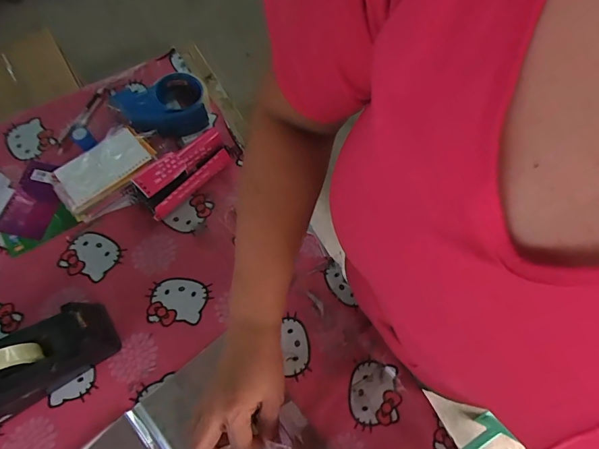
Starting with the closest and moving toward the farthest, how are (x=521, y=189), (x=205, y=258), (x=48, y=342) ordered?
(x=521, y=189)
(x=48, y=342)
(x=205, y=258)

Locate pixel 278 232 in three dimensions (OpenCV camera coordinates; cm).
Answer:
(-2.1, 0.8, 38.1)

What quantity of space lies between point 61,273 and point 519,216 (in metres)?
0.620

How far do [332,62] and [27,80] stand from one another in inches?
46.28

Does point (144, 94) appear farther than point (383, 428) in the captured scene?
Yes

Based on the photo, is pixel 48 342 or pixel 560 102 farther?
pixel 48 342

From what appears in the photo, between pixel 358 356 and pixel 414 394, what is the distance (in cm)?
9.0

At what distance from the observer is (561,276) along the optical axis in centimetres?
17.7

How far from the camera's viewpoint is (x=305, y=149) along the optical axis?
1.204ft

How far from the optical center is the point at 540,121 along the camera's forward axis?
6.60 inches

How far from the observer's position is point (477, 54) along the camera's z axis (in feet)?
0.550

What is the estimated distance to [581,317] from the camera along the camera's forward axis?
0.580 feet

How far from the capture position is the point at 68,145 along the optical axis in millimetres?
669

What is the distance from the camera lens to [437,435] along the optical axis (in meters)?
0.527

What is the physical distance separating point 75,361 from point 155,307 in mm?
121

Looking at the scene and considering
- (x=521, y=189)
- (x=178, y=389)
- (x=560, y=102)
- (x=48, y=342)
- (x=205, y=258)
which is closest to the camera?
(x=560, y=102)

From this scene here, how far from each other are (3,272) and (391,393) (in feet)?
1.959

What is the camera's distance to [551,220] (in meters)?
0.183

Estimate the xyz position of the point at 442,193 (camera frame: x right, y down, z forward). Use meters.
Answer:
(0.076, -0.017, 0.207)

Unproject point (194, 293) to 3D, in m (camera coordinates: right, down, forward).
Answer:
(-0.158, 0.104, 0.592)

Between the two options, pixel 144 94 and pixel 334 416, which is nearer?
pixel 334 416

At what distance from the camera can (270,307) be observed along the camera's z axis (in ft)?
1.275

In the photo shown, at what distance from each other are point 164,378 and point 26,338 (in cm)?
17.7
